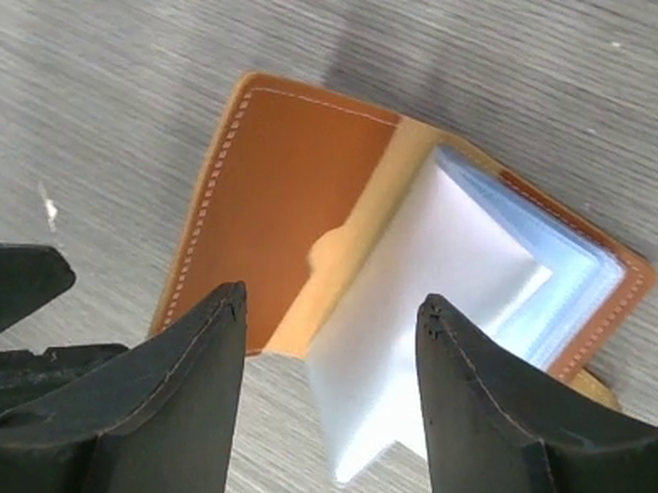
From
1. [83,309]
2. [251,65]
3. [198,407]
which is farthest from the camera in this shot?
[83,309]

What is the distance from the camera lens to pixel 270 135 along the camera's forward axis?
179 mm

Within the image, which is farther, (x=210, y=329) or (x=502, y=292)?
(x=502, y=292)

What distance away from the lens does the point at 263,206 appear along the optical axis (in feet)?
0.63

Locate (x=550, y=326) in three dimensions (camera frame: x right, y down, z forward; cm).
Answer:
(6.8, 2.4, 19.8)

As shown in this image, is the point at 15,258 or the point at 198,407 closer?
the point at 198,407

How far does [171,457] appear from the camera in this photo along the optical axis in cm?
8.7

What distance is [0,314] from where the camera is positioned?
202 millimetres

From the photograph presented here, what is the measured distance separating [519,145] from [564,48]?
32 millimetres

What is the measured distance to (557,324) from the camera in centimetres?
19.9

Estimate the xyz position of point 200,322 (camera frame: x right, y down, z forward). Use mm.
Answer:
(-23, 14, 119)

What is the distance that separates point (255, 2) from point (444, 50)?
71mm

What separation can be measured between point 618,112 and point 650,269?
0.162 feet

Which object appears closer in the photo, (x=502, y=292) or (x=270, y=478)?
(x=502, y=292)

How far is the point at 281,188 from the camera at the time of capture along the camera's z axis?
191 mm

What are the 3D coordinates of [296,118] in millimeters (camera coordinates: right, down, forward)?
(-9, -35, 180)

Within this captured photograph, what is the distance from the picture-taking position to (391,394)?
7.86 inches

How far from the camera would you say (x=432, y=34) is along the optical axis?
20.7cm

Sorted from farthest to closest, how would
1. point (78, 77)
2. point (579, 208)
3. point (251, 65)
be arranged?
1. point (78, 77)
2. point (251, 65)
3. point (579, 208)

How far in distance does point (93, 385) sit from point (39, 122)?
229 millimetres

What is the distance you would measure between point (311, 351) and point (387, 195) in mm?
64

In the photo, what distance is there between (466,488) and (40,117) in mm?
257

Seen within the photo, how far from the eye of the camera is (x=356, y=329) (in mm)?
216
